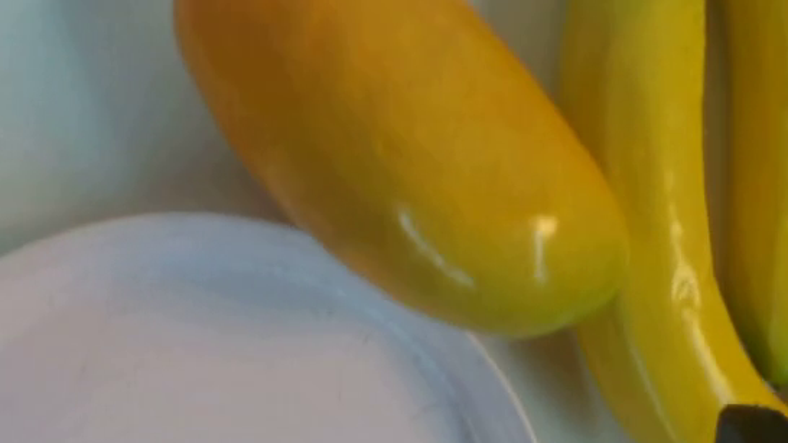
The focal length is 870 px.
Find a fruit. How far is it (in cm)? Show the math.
Location: (401, 136)
Endpoints: (290, 217), (498, 38)
Size in the image = √((498 − 290)² + (217 − 38)²) = 274 px
Real size ≈ 6.1 cm
Distance from the camera = focal length × real size / size in the image = 870 × 6.1 / 274 = 19.4 cm
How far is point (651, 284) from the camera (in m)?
0.22
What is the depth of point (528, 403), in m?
0.26
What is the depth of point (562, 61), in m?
0.25
